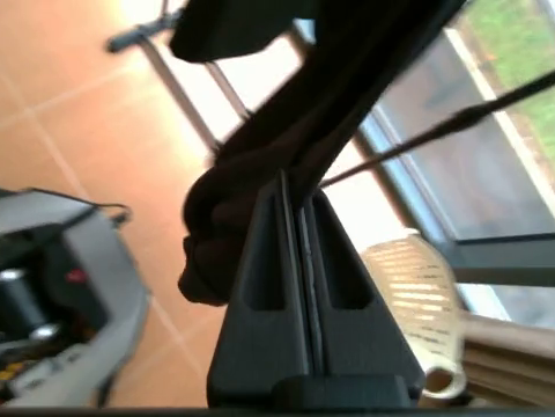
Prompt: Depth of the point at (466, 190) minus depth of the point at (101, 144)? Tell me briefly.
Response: The point at (466, 190) sits deeper in the scene than the point at (101, 144), by 0.193 m.

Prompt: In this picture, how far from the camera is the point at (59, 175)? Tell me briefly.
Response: Along the camera's viewing axis, the point at (59, 175) is 1.094 m out.

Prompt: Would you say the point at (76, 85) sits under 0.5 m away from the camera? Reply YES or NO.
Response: NO

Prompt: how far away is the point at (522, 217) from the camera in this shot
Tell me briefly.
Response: From the lens, the point at (522, 217) is about 1.212 m away.

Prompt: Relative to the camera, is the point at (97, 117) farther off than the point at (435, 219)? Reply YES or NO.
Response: NO

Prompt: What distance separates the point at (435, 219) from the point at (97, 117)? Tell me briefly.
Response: distance from the point at (435, 219) to the point at (97, 117) is roughly 1.277 m

